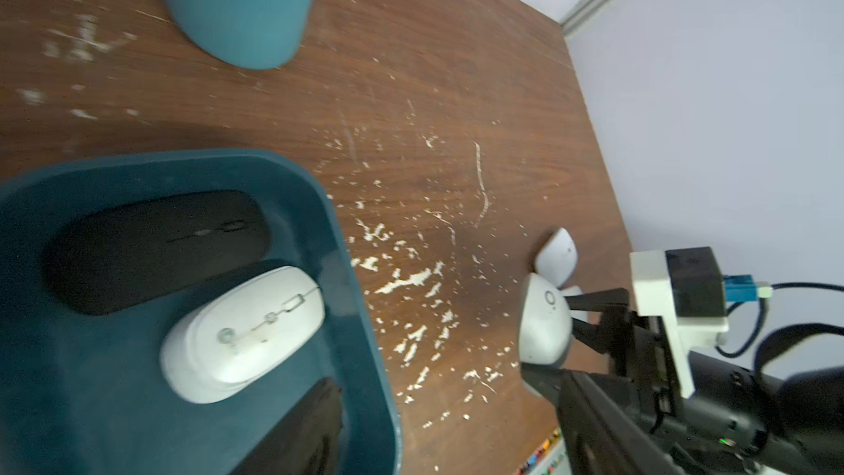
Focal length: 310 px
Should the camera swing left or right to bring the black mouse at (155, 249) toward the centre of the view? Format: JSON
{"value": "left"}
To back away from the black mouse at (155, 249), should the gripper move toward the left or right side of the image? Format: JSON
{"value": "right"}
